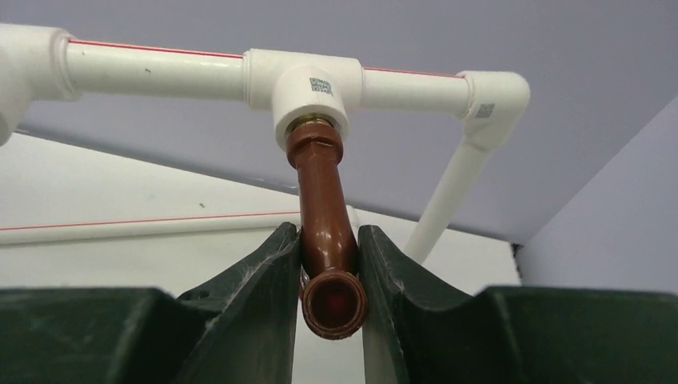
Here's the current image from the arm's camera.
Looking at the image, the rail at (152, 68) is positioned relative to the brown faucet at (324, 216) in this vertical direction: up.
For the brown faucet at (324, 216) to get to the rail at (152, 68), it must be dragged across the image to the left.
